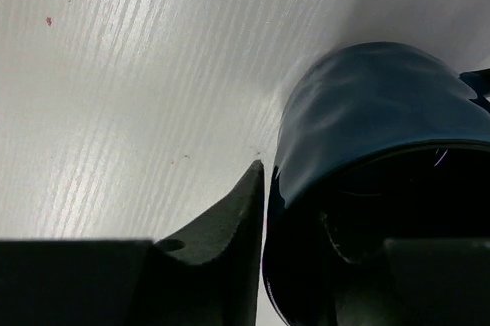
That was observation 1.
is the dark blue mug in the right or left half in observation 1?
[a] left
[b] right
[b]
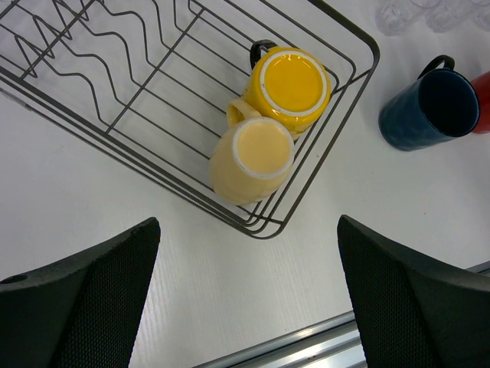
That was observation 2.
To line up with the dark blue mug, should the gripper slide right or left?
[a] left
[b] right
[b]
